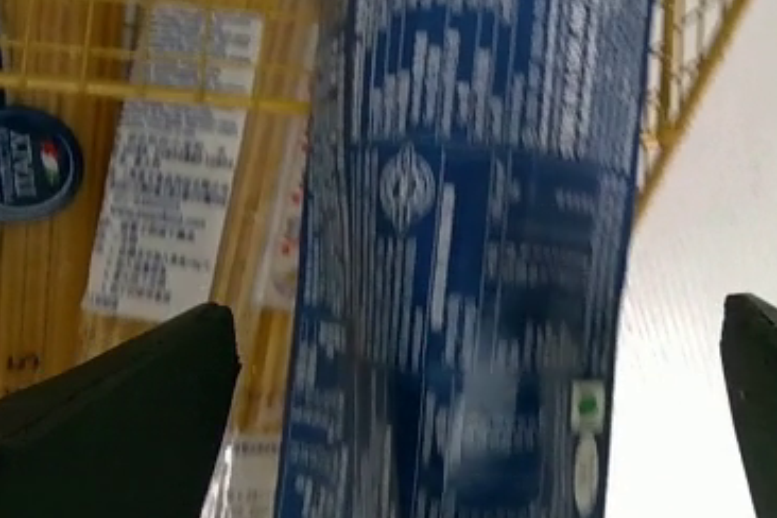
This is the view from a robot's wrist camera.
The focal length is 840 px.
The depth of the long dark blue pasta box at 495,13 is 15 centimetres.
